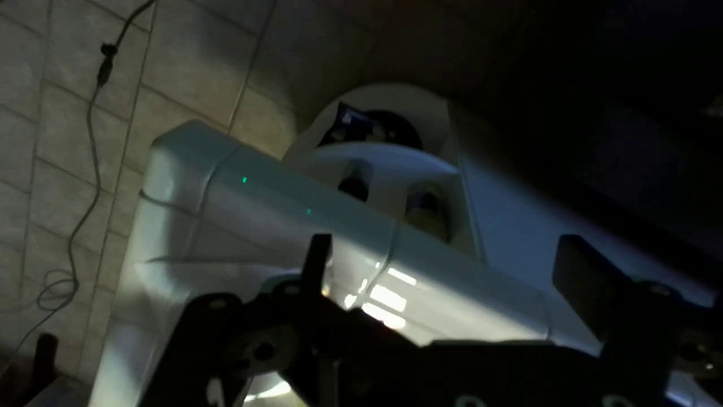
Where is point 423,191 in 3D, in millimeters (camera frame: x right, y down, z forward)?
(88, -20, 611)

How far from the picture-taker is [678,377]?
1.277 feet

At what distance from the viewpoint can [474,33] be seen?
1122 millimetres

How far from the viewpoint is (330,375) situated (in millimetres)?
97

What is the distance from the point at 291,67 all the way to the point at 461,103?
50.9 centimetres

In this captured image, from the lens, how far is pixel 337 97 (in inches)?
48.90

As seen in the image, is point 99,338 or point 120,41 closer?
point 120,41

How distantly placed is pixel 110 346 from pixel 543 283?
0.457 metres

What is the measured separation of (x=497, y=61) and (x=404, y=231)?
945mm

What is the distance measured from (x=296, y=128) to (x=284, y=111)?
64mm

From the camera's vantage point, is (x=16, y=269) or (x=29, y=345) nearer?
(x=16, y=269)

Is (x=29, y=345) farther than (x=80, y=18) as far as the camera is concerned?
Yes

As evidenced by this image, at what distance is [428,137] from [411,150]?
0.228 meters

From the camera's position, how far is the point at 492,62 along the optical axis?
3.761ft

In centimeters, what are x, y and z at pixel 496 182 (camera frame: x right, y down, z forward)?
(21.2, -3.7, 66.0)

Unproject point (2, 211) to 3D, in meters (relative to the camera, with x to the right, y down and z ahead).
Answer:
(-1.399, 0.023, 1.608)

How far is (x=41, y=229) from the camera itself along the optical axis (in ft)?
5.328

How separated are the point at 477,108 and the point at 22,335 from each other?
2.216 meters

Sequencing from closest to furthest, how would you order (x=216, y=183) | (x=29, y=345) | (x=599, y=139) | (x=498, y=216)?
1. (x=216, y=183)
2. (x=498, y=216)
3. (x=599, y=139)
4. (x=29, y=345)

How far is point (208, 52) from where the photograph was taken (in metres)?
1.234

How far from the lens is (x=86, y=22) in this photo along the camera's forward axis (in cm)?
124.2

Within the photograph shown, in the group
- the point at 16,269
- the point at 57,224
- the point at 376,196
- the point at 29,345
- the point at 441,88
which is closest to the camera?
the point at 376,196

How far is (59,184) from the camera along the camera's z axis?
1.518 meters
